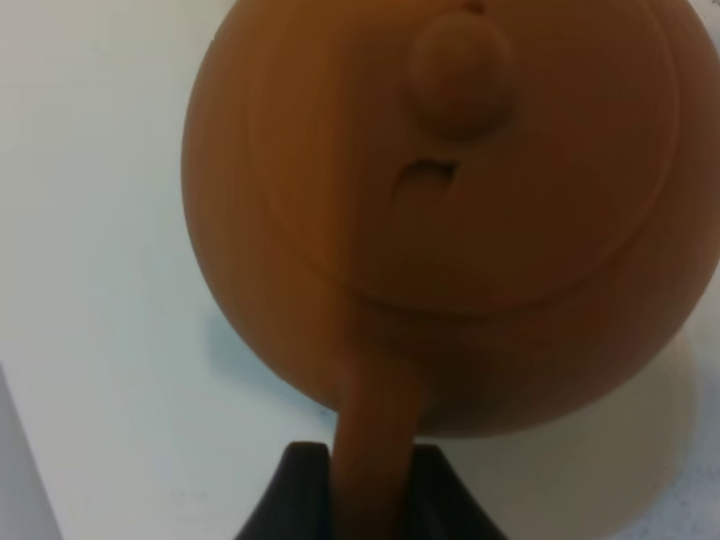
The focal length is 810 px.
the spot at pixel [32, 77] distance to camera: 31.5 centimetres
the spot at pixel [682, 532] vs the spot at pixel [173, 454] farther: the spot at pixel [173, 454]
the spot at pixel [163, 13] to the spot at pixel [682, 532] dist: 22.1 centimetres
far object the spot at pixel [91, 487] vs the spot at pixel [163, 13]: the spot at pixel [91, 487]
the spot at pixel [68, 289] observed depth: 33.4 centimetres
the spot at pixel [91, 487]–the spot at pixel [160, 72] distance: 18.9 centimetres
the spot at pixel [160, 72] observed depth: 27.7 centimetres
